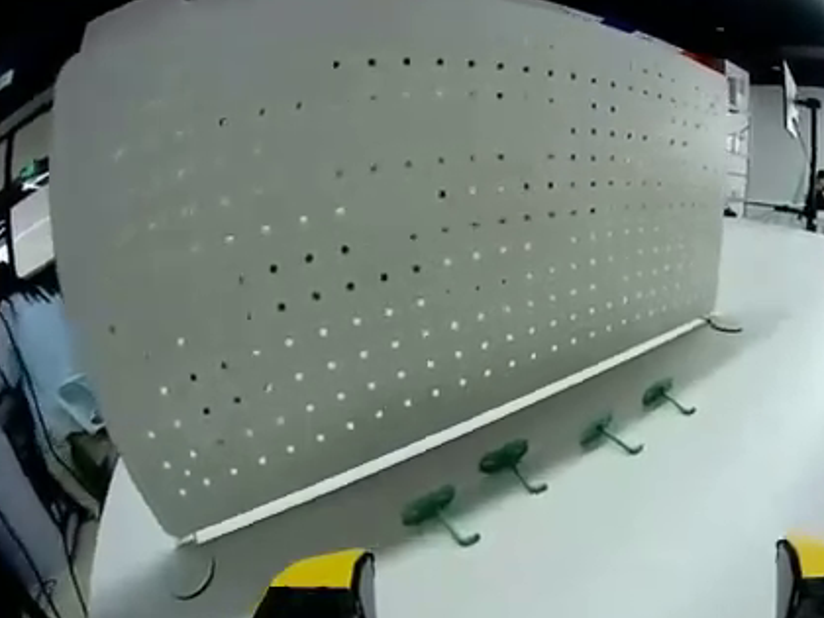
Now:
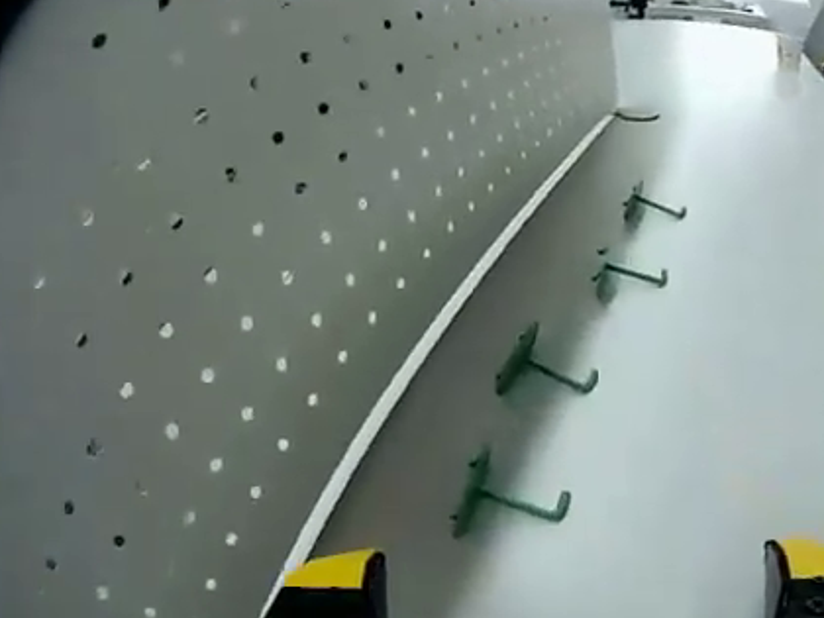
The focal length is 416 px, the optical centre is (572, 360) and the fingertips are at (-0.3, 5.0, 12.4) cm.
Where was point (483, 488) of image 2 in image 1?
[437, 512]
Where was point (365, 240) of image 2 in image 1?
[420, 355]
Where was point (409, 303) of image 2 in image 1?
[437, 406]
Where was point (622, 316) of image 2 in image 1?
[591, 463]
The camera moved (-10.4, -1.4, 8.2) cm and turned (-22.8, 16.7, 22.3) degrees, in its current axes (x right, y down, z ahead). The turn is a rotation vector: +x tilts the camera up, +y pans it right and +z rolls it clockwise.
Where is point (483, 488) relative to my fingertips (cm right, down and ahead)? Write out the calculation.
In image 1: (437, 512)
Lens distortion: large, but it mostly cancels out here
Corrected for the turn = (437, 512) rotated by (22.8, -16.7, -22.3) degrees = (349, 415)
Parallax in x = 349 - 483 = -134 px
Pixels from centre = 349 - 572 = -223 px
Depth = (focal length * move right - pixels from centre * move ahead) / parallax = (416 * (-10.4) - (-223) * 8.2) / (-134) = (-4326.4 - (-1828.6)) / (-134) = -2497.8 / (-134) = 18.6 cm
Right of the camera ~ -4.2 cm
Down from the camera ~ 6.0 cm
Offset = (right, down, depth) - fingertips = (-4.2, 6.0, 18.6) - (-0.3, 5.0, 12.4) = (-3.9, 1.0, 6.2) cm
Would closing now pinch that exact spot? no
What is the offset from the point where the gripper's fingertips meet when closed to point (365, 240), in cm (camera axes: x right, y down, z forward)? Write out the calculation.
In image 1: (420, 355)
Lens distortion: too large to triangulate
Estimated depth ~ 17.6 cm
Right of the camera ~ -9.9 cm
Down from the camera ~ -5.7 cm
Offset = (right, down, depth) - fingertips = (-9.9, -5.7, 17.6) - (-0.3, 5.0, 12.4) = (-9.6, -10.7, 5.2) cm
Would closing now pinch that exact spot? no
